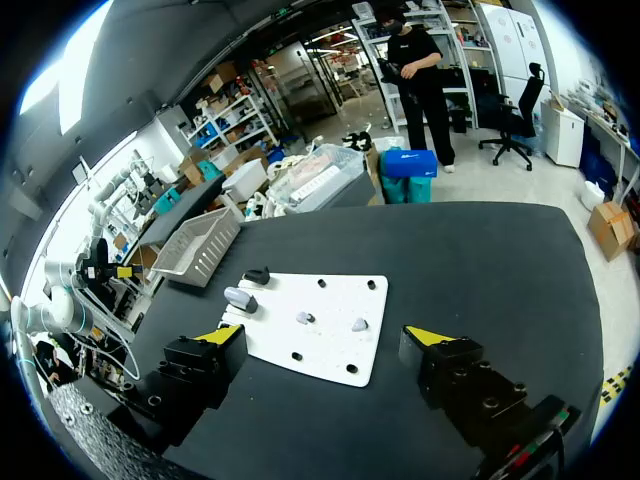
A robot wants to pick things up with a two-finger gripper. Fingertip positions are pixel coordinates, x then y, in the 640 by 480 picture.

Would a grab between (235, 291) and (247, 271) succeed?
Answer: No

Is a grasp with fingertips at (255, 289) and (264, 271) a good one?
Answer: Yes

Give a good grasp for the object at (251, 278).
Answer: [[245, 281], [275, 278]]

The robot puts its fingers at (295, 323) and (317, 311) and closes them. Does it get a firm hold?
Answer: Yes

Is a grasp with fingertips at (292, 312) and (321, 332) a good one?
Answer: Yes

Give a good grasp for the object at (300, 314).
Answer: [[298, 329], [316, 309]]

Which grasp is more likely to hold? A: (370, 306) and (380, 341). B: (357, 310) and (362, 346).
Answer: B

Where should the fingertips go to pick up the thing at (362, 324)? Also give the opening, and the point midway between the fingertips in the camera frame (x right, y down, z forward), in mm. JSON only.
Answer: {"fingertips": [[352, 316], [370, 338]], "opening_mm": 41, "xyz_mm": [48, 97, 255]}

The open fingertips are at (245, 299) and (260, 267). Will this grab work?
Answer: No

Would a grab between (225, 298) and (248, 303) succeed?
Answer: No

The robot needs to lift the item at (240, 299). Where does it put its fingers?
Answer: [[238, 314], [249, 291]]

